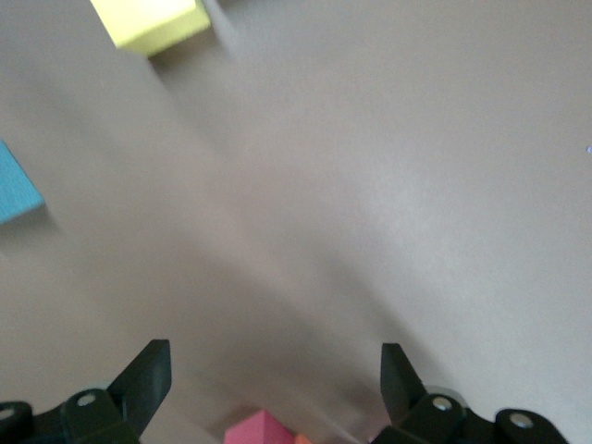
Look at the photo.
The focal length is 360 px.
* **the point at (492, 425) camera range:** 102 mm
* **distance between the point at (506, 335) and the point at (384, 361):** 340 mm
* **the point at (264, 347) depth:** 391 mm
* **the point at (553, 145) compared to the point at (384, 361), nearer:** The point at (384, 361)
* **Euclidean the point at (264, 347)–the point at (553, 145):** 352 mm
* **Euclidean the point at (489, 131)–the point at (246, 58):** 226 mm
